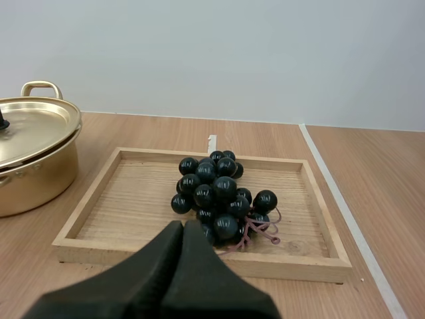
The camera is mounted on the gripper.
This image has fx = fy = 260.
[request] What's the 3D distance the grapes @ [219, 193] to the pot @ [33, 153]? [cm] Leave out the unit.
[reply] 18.1
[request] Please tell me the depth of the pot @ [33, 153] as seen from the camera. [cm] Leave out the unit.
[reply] 24.3
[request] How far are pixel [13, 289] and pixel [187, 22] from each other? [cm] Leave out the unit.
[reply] 38.9
